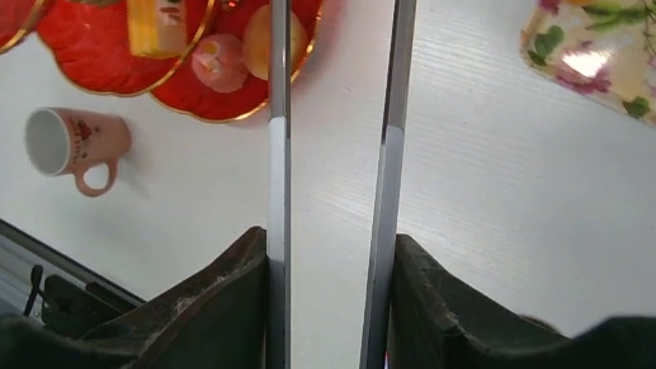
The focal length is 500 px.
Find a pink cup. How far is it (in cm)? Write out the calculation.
Pixel: (69, 141)
Edges: (60, 175), (88, 111)
Span in pixels = √((88 − 60)² + (175 − 111)²) = 70 px
True span ≈ 7.0 cm
Distance = focal length × true span / span in pixels = 500 × 7.0 / 70 = 50.0 cm
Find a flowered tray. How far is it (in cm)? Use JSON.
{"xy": [655, 48], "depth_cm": 34.4}
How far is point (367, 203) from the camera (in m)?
0.451
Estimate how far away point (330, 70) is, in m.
0.451
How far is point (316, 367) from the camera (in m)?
0.495
